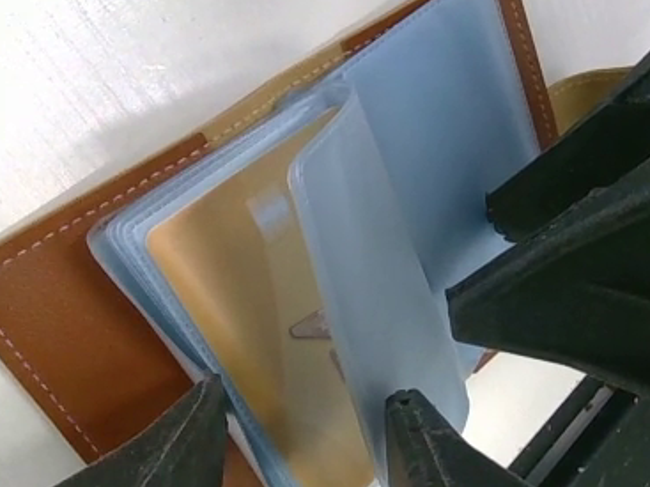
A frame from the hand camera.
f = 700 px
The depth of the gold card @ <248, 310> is 14.6 cm.
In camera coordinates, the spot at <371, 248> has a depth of 15.2 cm.
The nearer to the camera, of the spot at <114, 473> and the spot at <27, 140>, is the spot at <114, 473>.
